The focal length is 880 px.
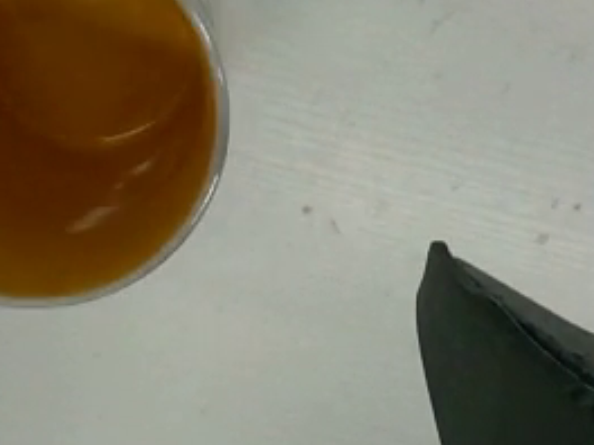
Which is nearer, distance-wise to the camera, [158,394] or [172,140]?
[172,140]

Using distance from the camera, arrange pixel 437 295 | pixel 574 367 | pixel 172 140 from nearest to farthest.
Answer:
pixel 574 367 → pixel 437 295 → pixel 172 140

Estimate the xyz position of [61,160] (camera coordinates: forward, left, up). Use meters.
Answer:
(0.286, 0.078, 0.021)

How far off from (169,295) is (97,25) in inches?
4.15

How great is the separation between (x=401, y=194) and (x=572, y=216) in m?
0.063

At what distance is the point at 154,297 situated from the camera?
0.331 metres

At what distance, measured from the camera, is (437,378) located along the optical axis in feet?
0.473

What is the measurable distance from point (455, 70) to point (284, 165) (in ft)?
0.221

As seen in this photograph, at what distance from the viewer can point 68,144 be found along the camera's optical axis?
0.297 metres

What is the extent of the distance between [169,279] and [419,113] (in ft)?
0.360

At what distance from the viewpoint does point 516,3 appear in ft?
0.982

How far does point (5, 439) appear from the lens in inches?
13.81

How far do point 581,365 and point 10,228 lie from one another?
0.540 ft

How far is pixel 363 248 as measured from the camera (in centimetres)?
32.8

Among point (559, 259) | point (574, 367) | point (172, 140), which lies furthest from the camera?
point (559, 259)

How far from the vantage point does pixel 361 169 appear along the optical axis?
31.7 cm

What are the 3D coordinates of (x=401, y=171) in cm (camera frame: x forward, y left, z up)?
(31.8, -3.7, 1.8)

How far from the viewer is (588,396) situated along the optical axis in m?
0.092

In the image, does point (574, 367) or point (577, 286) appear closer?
point (574, 367)

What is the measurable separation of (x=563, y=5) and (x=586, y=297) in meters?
0.110

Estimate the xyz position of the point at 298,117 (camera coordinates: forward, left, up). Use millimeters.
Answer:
(309, 0, 37)

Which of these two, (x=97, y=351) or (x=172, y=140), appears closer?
(x=172, y=140)

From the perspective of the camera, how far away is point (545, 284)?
0.338 metres
